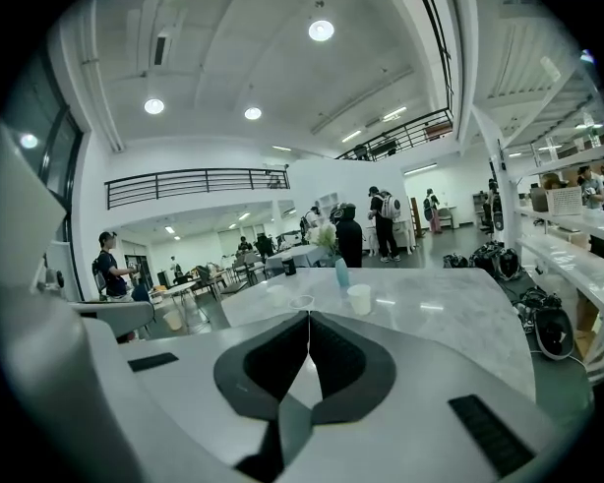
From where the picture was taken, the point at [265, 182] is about 5.23 meters away.
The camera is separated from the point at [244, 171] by 4.80 meters.
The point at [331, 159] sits 4.09 meters from the camera.
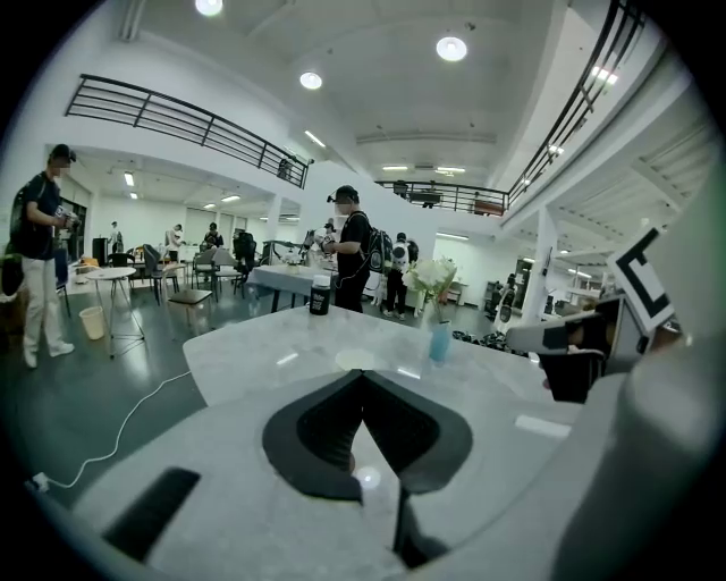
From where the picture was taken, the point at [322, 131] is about 4.40 meters away.
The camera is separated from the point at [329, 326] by 0.60 meters.
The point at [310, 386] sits 0.30 meters from the camera.
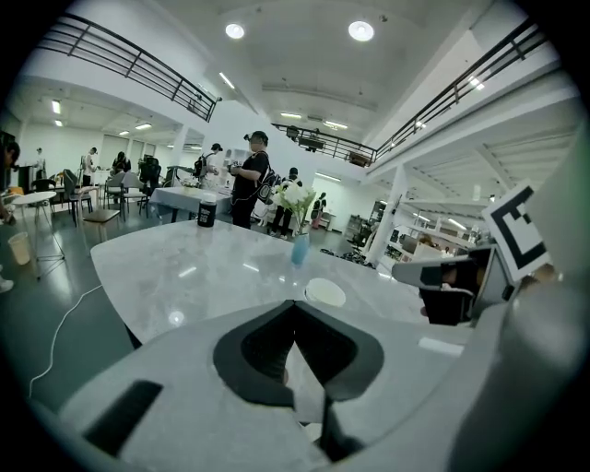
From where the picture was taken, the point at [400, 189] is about 2.44 meters away.
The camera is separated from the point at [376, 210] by 5.11 meters.
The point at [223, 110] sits 3.30 meters from the camera.
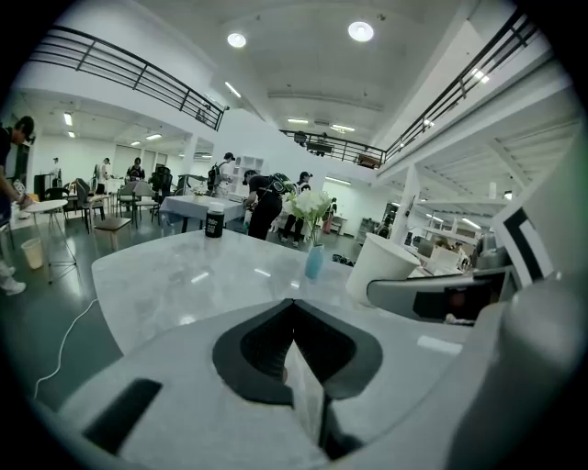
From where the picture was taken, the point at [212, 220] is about 0.57 meters away.
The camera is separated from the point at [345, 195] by 5.41 meters.
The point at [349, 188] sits 5.33 meters from the camera.
